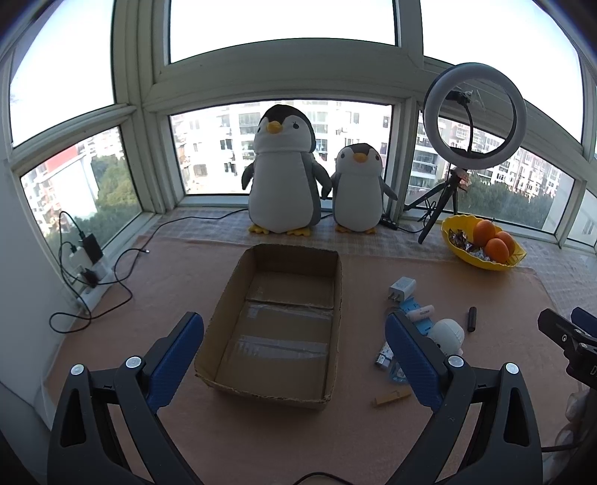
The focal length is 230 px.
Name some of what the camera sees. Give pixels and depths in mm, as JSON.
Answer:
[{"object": "open cardboard box", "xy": [276, 325], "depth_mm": 352}]

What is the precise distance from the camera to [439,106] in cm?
30.1

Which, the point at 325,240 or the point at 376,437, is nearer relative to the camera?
the point at 376,437

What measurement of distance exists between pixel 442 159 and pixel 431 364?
0.64 m

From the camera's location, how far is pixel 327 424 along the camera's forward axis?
23.0 centimetres

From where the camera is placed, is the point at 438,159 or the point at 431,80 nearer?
the point at 431,80

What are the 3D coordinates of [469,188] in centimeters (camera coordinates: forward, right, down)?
(54.0, 53.6, -18.6)

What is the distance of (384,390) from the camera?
0.26 m

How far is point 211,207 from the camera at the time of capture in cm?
67.9

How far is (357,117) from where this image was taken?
49.3cm

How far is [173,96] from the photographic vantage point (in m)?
0.44

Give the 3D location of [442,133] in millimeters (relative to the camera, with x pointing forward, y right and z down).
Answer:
(459, 388, -305)

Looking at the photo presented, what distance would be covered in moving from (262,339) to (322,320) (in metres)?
0.10

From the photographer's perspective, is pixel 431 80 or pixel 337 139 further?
pixel 337 139

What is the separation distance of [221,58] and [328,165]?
1.314 ft

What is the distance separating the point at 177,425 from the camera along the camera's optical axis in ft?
0.71

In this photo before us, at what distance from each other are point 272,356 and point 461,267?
462mm

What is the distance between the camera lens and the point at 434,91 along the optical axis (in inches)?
10.95
